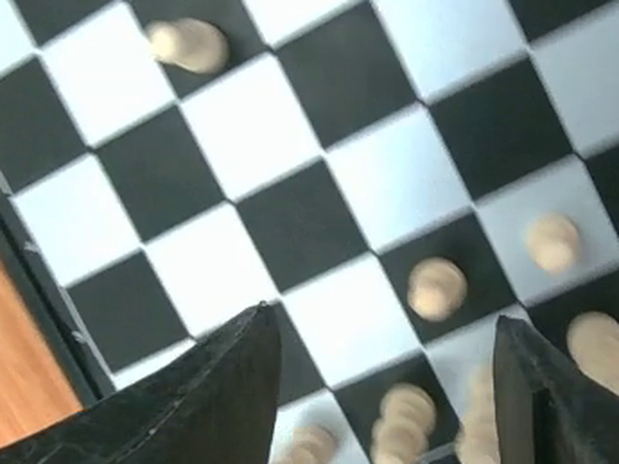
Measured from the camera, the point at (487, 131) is 0.231 meters away.
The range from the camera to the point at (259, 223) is 0.257 meters.
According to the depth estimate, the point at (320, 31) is 0.240 meters from the camera.
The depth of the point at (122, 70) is 0.260 meters.
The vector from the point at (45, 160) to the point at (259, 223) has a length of 0.077 meters.
